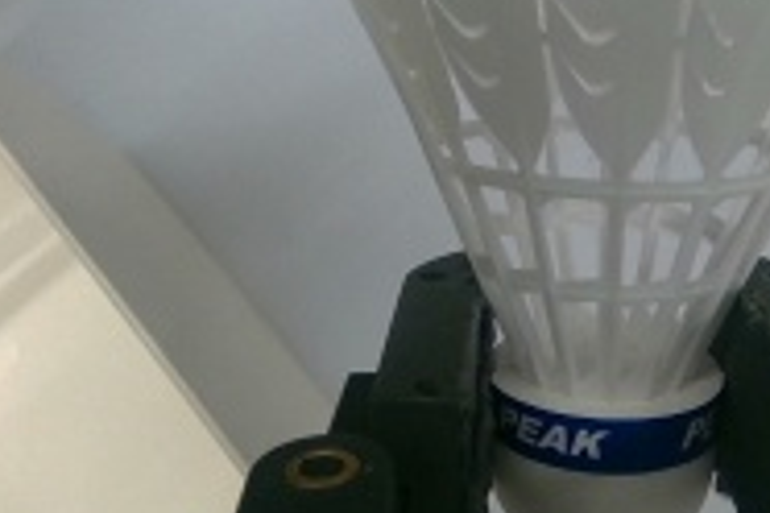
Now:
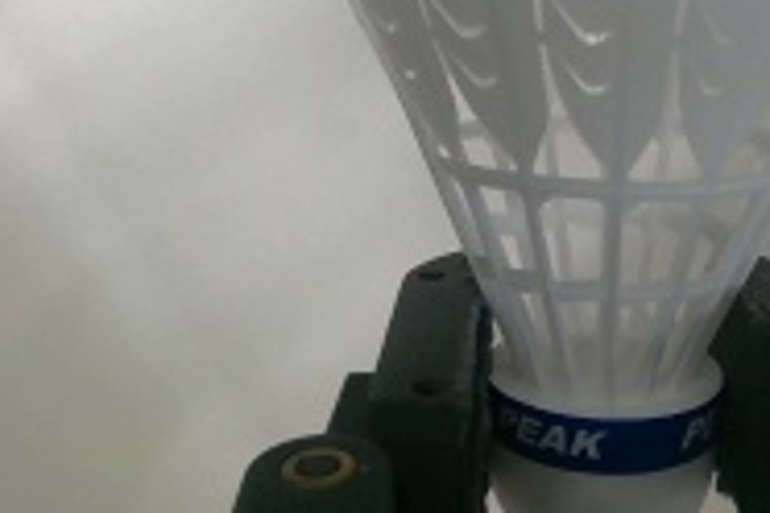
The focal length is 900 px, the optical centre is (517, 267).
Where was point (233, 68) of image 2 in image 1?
[35, 486]
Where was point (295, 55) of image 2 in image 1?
[82, 471]
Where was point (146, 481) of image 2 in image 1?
out of view
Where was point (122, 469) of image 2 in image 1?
out of view
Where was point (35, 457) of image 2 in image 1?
out of view
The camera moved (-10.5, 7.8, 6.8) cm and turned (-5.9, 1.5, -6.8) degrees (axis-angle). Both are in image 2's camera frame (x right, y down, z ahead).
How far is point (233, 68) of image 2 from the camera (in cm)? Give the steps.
Match in image 1: (35, 486)
Lens distortion: small
With the camera's turn undone = (35, 486) rotated by (5.9, -1.5, 6.8) degrees = (-5, 333)
Parallax in y = 333 - 68 = 265 px
Pixels from centre = 333 - 267 = 66 px
Depth = (focal length * move down - pixels from centre * move ahead) / parallax = (900 * 7.8 - 66 * 6.8) / 265 = (7020 - 448.8) / 265 = 6571.2 / 265 = 24.8 cm
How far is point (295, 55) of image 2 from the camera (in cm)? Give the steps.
Match in image 1: (82, 471)
Lens distortion: small
With the camera's turn undone = (82, 471) rotated by (5.9, -1.5, 6.8) degrees = (44, 324)
Parallax in y = 324 - 55 = 269 px
Pixels from centre = 324 - 267 = 57 px
Depth = (focal length * move down - pixels from centre * move ahead) / parallax = (900 * 7.8 - 57 * 6.8) / 269 = (7020 - 387.6) / 269 = 6632.4 / 269 = 24.7 cm
